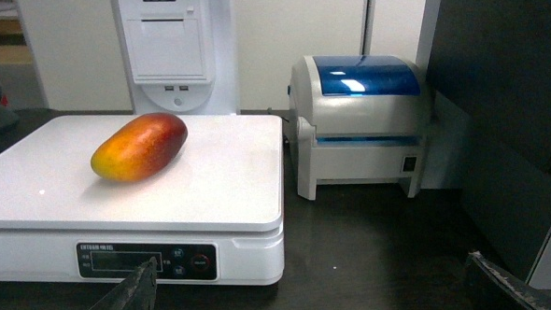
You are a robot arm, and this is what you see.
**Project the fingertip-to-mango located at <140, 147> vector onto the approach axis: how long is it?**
Approx. 10.8 inches

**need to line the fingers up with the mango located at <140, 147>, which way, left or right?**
Left

